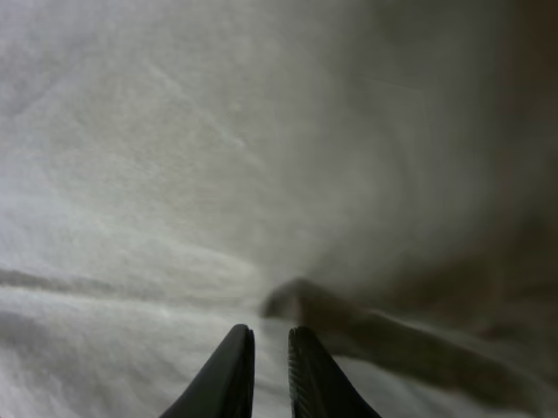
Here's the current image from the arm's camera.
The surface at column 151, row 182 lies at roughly 4.5 inches from the camera.
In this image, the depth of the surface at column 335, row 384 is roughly 2.5 inches.
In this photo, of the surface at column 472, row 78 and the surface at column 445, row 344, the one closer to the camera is the surface at column 472, row 78.
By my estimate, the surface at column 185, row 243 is 4.7 inches from the camera.
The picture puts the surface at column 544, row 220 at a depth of 2.7 inches.
